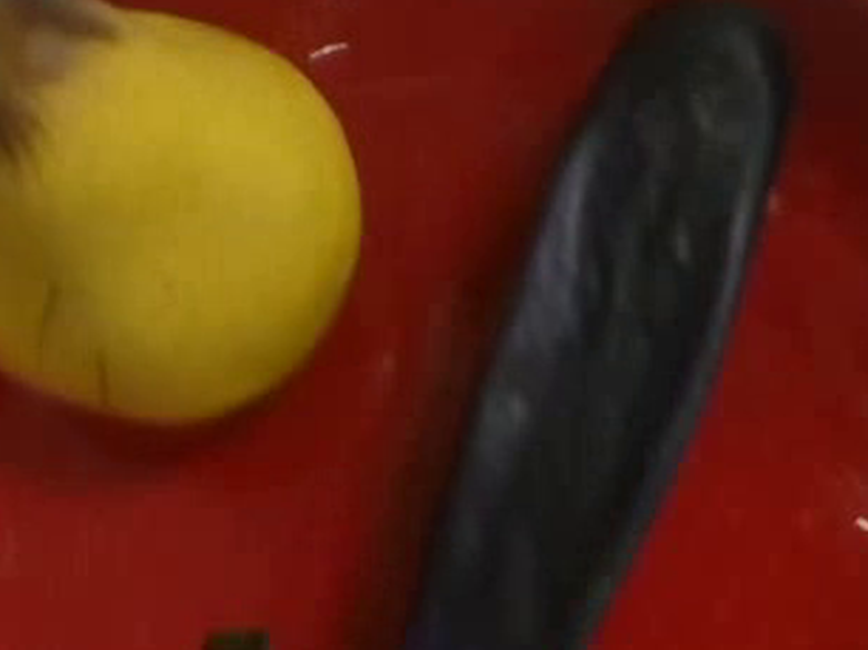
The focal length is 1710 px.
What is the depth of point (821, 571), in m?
0.31
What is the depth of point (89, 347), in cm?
29.3
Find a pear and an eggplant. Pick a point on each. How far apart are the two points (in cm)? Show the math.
Pear: at (134, 217), depth ≈ 28.2 cm
Eggplant: at (591, 430), depth ≈ 29.9 cm
Gap in the image plane ≈ 8.5 cm
Depth gap = 29.9 − 28.2 = 1.7 cm
Straight-line distance = √(gap in the image plane² + depth gap²) = √(8.5² + 1.7²) = 8.7 cm
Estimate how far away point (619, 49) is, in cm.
32.7
